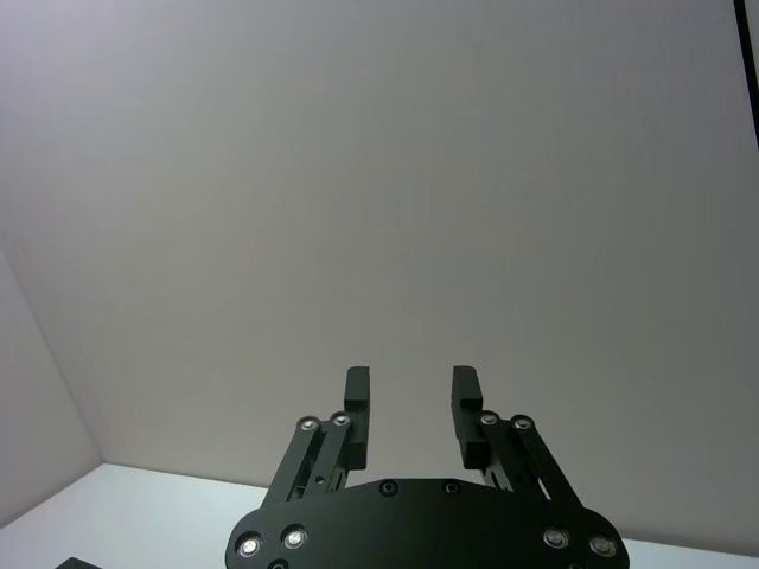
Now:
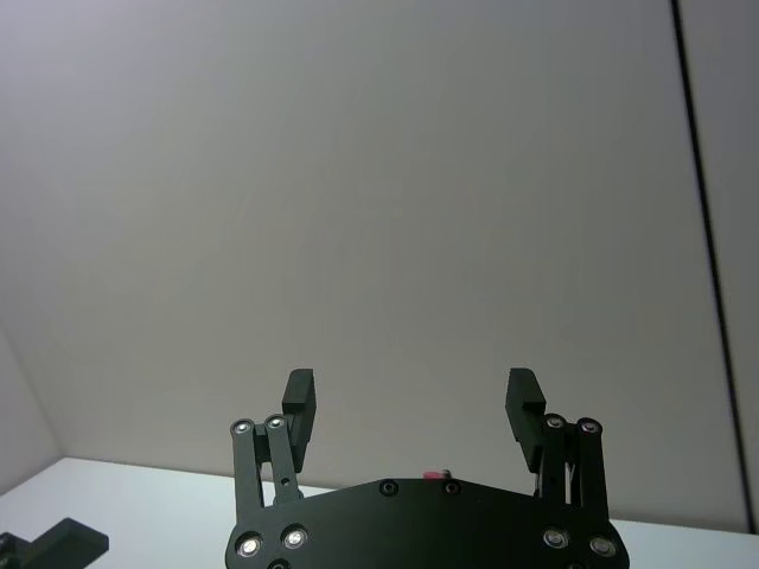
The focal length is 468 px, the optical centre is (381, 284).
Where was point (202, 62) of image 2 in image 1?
[223, 66]
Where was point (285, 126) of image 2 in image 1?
[308, 128]
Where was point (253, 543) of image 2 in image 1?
on the gripper
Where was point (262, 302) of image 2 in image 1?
[290, 310]
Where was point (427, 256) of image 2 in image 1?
[460, 260]
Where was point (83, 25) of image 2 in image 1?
[109, 36]
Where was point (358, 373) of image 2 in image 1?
[390, 383]
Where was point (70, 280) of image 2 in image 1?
[103, 290]
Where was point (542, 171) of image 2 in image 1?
[584, 165]
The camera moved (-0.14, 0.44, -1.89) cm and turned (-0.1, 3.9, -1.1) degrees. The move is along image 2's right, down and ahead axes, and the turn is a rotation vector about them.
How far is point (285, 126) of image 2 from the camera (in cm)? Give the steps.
Match in image 1: (308, 128)
Lens distortion: small
Without the rotation = (308, 128) rotated by (0.1, -3.9, 1.1) degrees = (278, 123)
Disparity in x = 278 − 285 = -7 px, too small to triangulate
Estimated depth ≈ 39.4 cm
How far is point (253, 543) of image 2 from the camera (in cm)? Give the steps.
Match in image 1: it moves with the camera, so can't triangulate
Estimated depth ≈ 10.5 cm
